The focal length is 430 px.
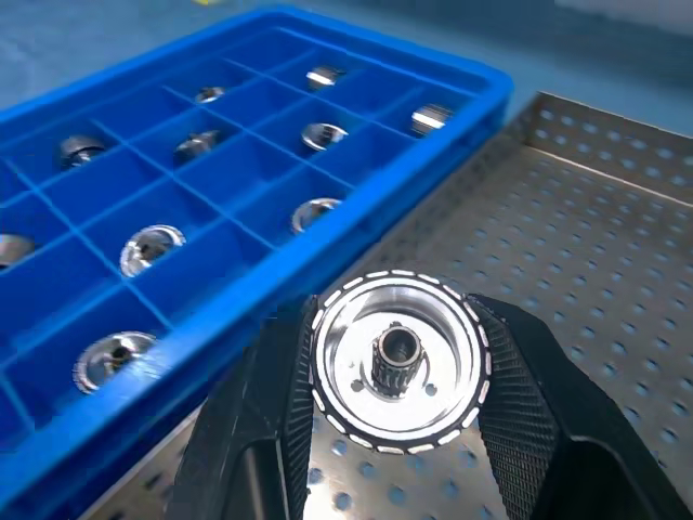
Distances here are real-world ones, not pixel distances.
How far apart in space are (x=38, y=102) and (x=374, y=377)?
30.1 centimetres

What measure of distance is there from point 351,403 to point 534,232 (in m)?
0.222

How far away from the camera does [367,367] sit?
0.295ft

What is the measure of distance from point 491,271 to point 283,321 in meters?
0.190

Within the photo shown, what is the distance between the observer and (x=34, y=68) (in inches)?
19.04

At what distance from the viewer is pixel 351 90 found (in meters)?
0.324

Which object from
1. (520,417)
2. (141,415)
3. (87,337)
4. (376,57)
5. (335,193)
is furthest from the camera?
(376,57)

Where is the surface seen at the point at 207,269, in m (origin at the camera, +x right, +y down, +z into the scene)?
(-0.071, 0.005, 0.230)

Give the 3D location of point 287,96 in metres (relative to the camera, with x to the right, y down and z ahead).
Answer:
(-0.040, -0.124, 0.325)

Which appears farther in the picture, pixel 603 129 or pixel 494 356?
pixel 603 129

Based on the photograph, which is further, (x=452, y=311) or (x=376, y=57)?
(x=376, y=57)

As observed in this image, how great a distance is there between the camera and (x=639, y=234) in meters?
0.262

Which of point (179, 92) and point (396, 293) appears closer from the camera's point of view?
point (396, 293)

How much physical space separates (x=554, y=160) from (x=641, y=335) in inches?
5.43

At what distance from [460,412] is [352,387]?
0.071 ft

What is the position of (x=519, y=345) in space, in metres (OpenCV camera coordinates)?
(0.031, 0.015, 0.075)

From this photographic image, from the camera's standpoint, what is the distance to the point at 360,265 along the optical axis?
197 millimetres

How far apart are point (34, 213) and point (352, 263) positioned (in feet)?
0.617

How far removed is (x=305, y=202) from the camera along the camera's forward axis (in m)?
0.267

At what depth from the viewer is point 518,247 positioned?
0.261 metres

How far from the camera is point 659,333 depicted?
22.0 centimetres

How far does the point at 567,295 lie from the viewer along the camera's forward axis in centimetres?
23.8

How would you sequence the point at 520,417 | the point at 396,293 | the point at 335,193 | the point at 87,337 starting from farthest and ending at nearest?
the point at 335,193
the point at 87,337
the point at 396,293
the point at 520,417
